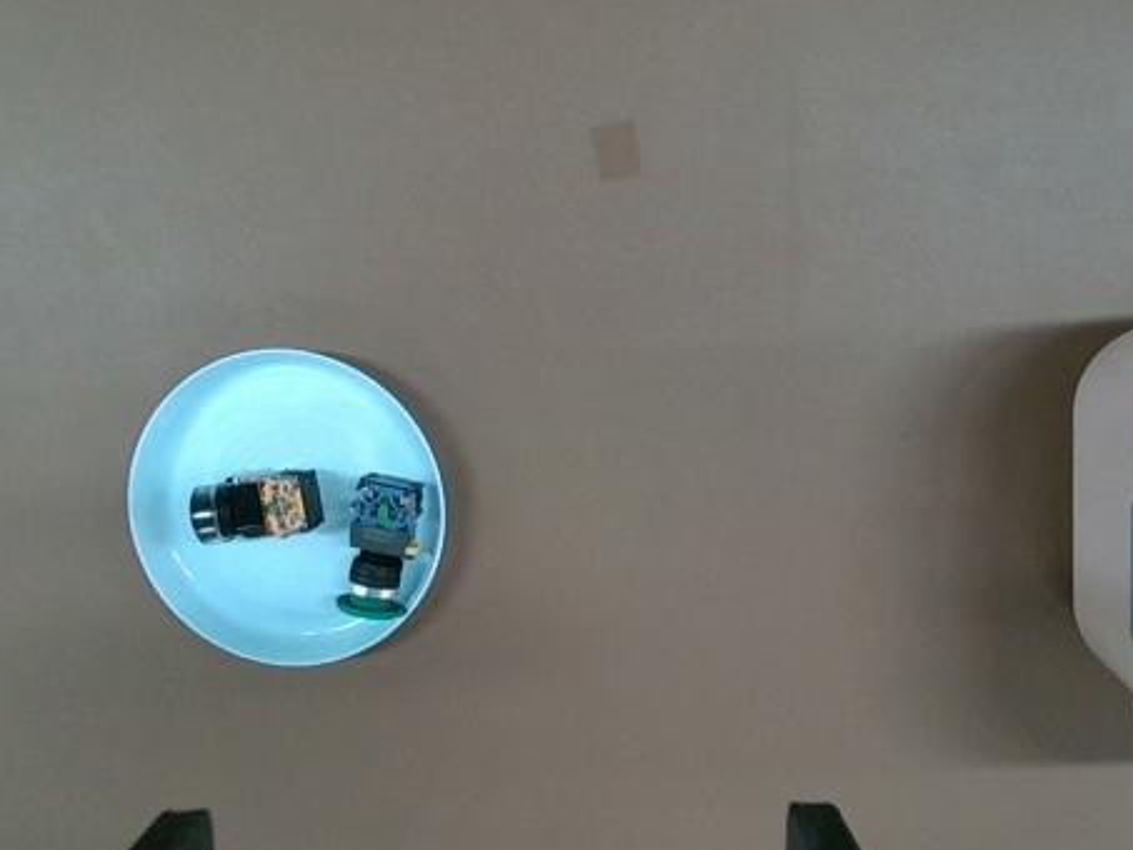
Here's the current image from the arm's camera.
The light blue plate measures 18.4 centimetres across.
